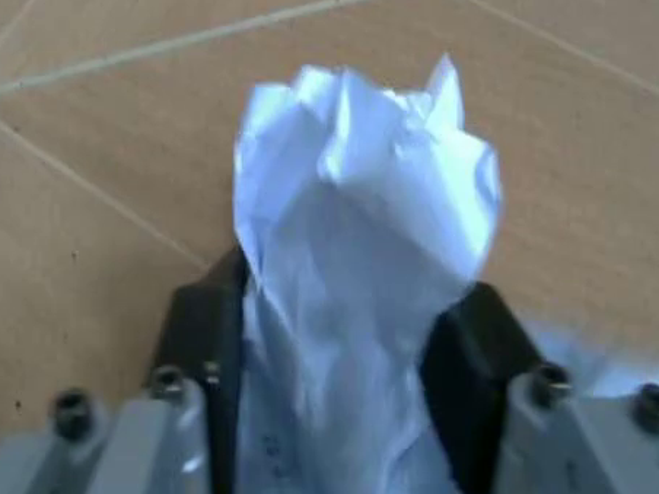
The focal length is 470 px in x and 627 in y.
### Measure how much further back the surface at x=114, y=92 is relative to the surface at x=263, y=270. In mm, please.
68 mm.

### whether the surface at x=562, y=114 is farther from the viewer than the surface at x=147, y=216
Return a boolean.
True

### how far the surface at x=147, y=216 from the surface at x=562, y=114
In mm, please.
179 mm.

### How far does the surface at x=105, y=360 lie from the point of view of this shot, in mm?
151 mm.

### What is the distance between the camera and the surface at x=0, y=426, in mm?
136 mm.

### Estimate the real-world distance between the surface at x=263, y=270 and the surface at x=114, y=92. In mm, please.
114 mm.

